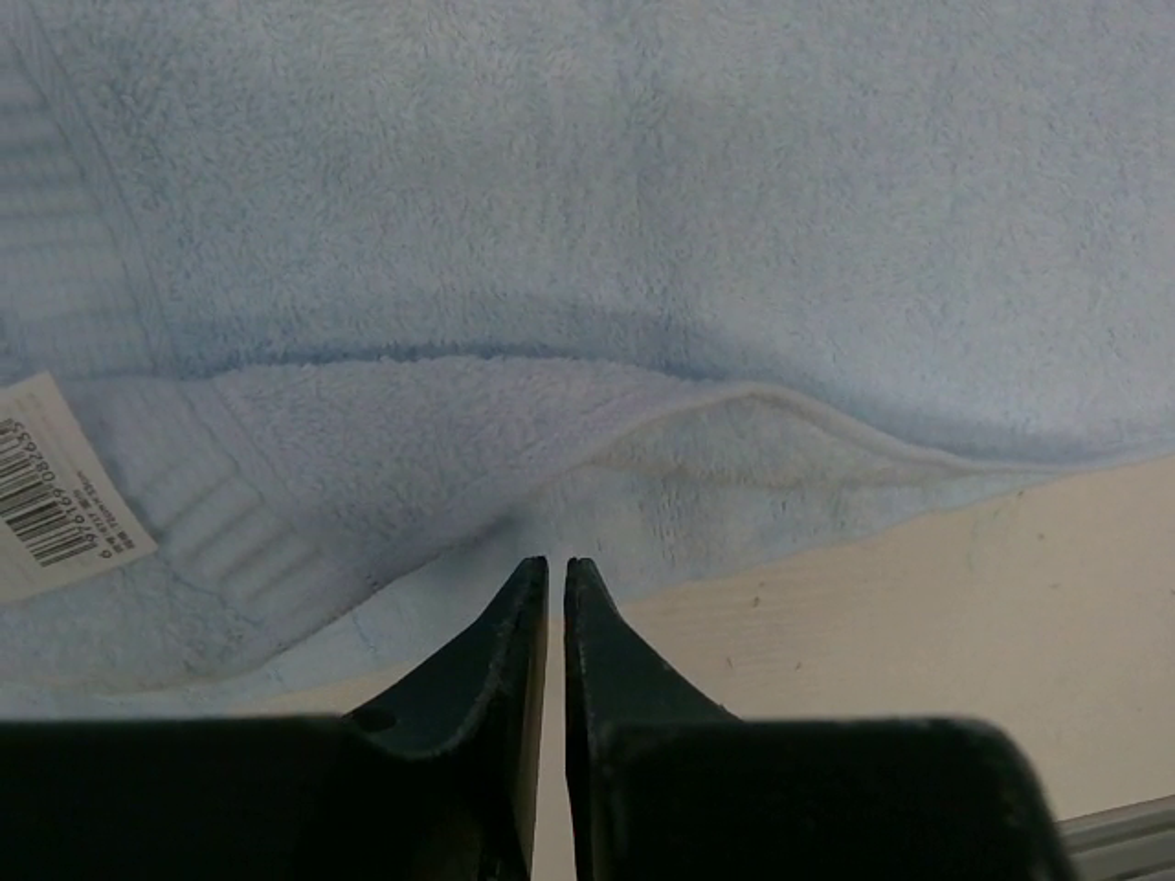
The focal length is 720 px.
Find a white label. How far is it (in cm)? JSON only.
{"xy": [70, 531], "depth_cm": 10.6}
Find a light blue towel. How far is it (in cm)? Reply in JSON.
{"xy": [406, 294], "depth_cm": 14.0}
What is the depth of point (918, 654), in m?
0.226
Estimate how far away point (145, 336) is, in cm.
13.2
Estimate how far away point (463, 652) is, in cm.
9.4
